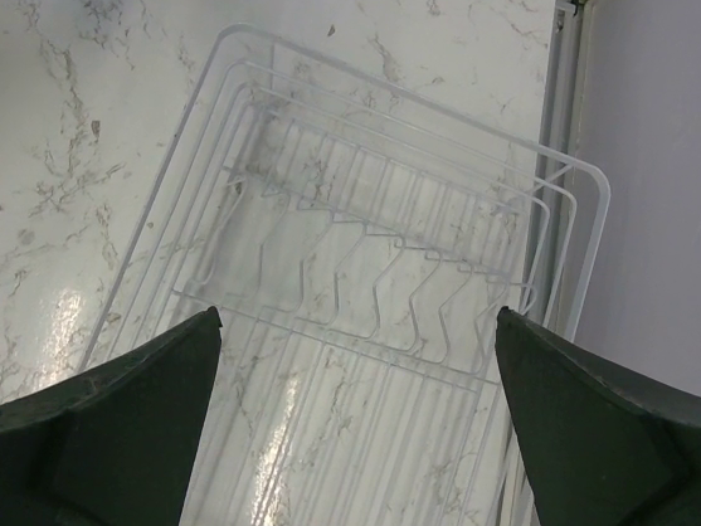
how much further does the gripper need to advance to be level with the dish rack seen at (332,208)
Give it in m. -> 0.242 meters
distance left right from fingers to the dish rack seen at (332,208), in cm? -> Left: 2.3 centimeters
